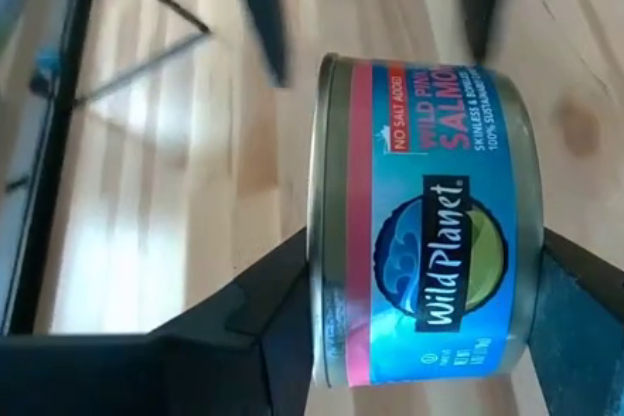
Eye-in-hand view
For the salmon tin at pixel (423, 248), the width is 45 mm.
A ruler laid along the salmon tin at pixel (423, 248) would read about 66 mm.
